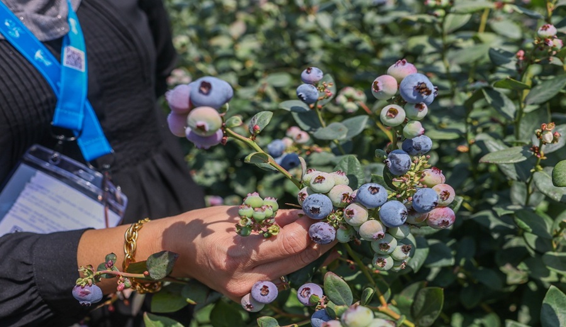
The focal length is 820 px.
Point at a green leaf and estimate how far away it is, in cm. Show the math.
Pixel: (507, 155)
Opposite edges: (479, 160), (531, 152)
Span in the image = sqrt((531 - 479)^2 + (160 - 152)^2) = 53 px
Actual span ≈ 3.8 cm
Depth = focal length * actual span / span in the image = 820 * 3.8 / 53 = 58.8 cm
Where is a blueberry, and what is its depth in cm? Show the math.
Pixel: (210, 92)
Opposite edges: (190, 92), (233, 92)
Span in the image = 233 - 190 = 43 px
Actual span ≈ 2.5 cm
Depth = focal length * actual span / span in the image = 820 * 2.5 / 43 = 47.7 cm
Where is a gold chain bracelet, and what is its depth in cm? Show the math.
Pixel: (131, 259)
Opposite edges: (129, 226), (144, 292)
Span in the image = sqrt((144 - 129)^2 + (292 - 226)^2) = 68 px
Actual span ≈ 5.0 cm
Depth = focal length * actual span / span in the image = 820 * 5.0 / 68 = 60.3 cm
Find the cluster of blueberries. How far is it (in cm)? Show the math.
Pixel: (199, 110)
Opposite edges: (190, 141), (209, 76)
Span in the image = sqrt((209 - 190)^2 + (141 - 76)^2) = 68 px
Actual span ≈ 3.9 cm
Depth = focal length * actual span / span in the image = 820 * 3.9 / 68 = 47.0 cm
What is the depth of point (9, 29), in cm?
66.5
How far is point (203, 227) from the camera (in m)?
0.58
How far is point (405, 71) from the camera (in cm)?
52.3
